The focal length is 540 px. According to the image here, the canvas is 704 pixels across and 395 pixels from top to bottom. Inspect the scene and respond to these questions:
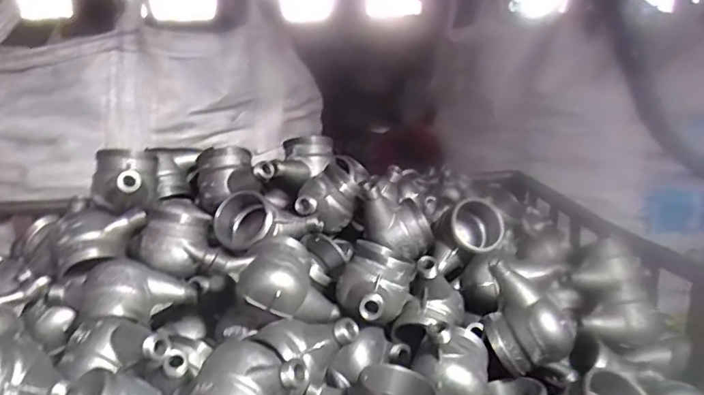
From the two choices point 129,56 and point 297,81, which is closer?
point 129,56

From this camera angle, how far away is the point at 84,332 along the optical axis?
551 millimetres

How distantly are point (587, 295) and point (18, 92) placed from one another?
3.816 ft

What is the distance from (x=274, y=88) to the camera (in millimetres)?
1296

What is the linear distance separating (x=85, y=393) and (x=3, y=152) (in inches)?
35.18

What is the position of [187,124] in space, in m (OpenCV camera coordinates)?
(-0.371, -0.164, 1.213)

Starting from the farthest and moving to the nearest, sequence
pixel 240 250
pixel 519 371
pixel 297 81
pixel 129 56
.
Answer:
1. pixel 297 81
2. pixel 129 56
3. pixel 240 250
4. pixel 519 371

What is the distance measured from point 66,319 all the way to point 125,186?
0.170 m

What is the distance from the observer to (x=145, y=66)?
1.165 m

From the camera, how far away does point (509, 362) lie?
599mm

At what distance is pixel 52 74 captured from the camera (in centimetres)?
114.2

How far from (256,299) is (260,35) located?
2.608 ft

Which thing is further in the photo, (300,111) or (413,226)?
(300,111)

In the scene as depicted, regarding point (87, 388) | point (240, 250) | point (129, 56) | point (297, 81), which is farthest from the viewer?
point (297, 81)

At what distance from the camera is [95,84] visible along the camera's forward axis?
115.2 cm

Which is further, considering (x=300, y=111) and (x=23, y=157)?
(x=300, y=111)

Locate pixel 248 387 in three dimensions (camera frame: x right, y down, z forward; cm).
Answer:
(-8.9, 16.4, 46.5)

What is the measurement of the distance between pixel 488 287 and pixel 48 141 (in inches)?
38.97

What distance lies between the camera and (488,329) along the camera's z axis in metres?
0.605

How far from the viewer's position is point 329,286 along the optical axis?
0.661 meters

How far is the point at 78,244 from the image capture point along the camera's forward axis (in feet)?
2.036

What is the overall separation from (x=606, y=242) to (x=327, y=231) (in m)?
0.394

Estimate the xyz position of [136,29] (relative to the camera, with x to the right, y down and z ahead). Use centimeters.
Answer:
(-45.0, -35.2, 112.4)
